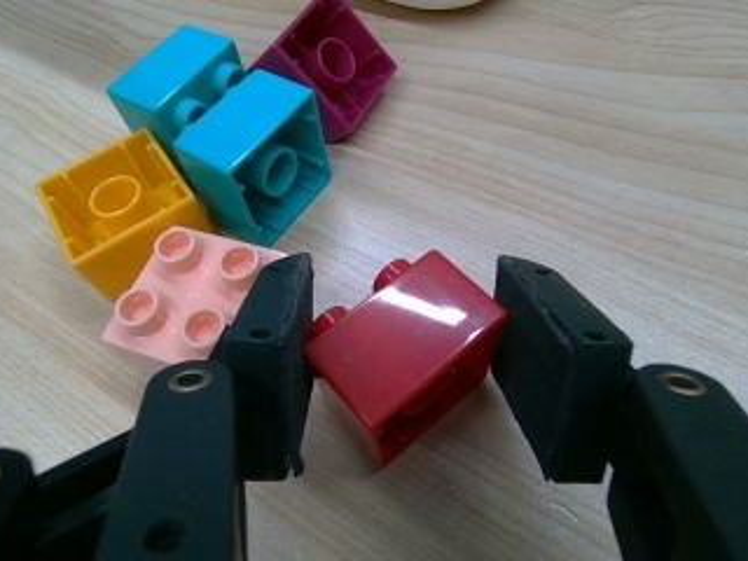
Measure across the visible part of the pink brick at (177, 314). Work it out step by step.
Actual size ~ 3.0 cm
Edge pixels: (150, 357), (226, 239)
Size in pixels = sqrt((226 - 150)**2 + (357 - 239)**2) = 140 px
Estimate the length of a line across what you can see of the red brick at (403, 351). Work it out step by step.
Actual size ~ 3.0 cm
Edge pixels: (342, 399), (483, 291)
Size in pixels = sqrt((483 - 342)**2 + (399 - 291)**2) = 178 px
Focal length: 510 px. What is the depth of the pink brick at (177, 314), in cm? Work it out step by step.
Distance = focal length * actual size / size in pixels = 510 * 3.0 / 140 = 10.9 cm
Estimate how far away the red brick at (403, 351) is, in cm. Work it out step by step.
Distance = focal length * actual size / size in pixels = 510 * 3.0 / 178 = 8.6 cm
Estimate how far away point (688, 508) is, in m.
0.051
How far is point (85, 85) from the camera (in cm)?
18.5
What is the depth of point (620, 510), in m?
0.068
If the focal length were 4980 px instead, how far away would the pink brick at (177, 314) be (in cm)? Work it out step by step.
Distance = focal length * actual size / size in pixels = 4980 * 3.0 / 140 = 106.7 cm
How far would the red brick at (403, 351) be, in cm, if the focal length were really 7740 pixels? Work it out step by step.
Distance = focal length * actual size / size in pixels = 7740 * 3.0 / 178 = 130.4 cm
